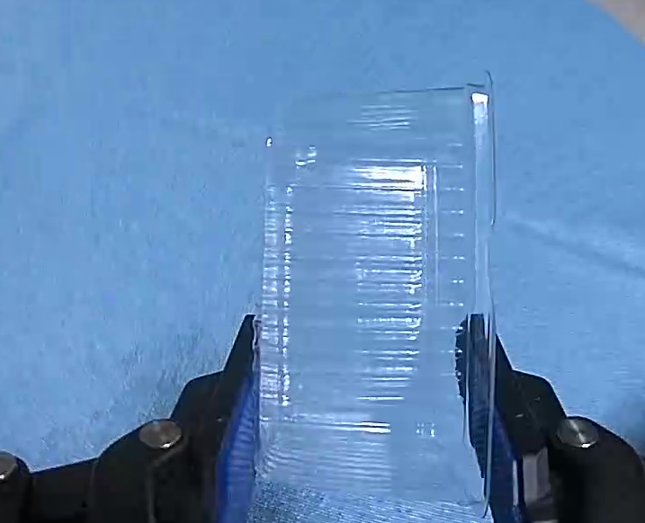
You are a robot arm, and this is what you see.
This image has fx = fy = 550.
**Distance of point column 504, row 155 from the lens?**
About 0.384 metres

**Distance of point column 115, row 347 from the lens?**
About 0.298 metres

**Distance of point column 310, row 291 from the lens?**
About 0.119 metres

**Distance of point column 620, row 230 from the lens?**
About 0.348 metres

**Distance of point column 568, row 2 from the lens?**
About 0.533 metres

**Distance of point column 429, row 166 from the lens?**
About 0.114 metres

